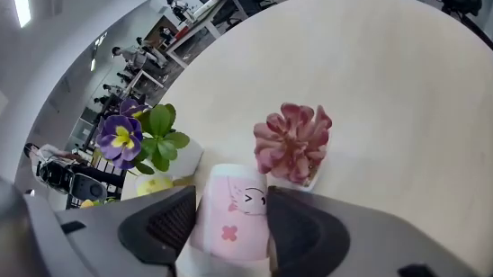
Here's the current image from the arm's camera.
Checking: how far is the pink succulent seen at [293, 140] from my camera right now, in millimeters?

80

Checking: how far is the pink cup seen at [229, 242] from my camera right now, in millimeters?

67

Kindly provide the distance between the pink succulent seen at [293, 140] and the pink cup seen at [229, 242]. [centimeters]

7.5

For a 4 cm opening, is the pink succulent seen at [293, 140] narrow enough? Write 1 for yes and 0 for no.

0

